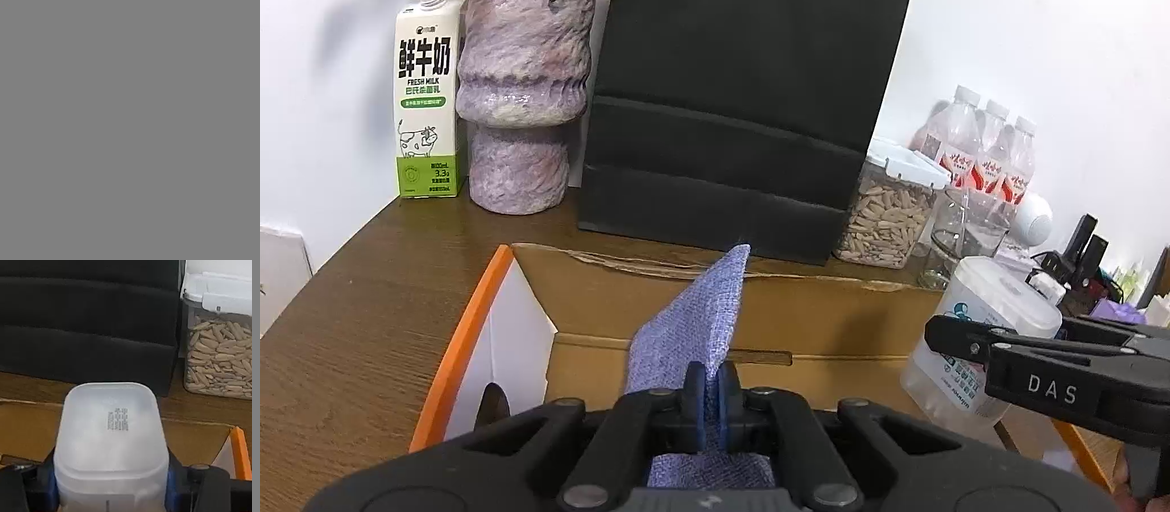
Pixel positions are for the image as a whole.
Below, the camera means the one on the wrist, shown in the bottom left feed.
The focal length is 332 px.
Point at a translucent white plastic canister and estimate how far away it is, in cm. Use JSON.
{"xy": [112, 434], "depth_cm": 11.1}
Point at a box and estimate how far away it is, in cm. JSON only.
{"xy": [205, 439], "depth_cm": 23.1}
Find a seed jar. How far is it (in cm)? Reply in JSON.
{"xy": [227, 341], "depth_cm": 34.3}
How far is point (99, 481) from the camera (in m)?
0.095
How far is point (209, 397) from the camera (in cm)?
38.4
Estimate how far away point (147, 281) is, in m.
0.332
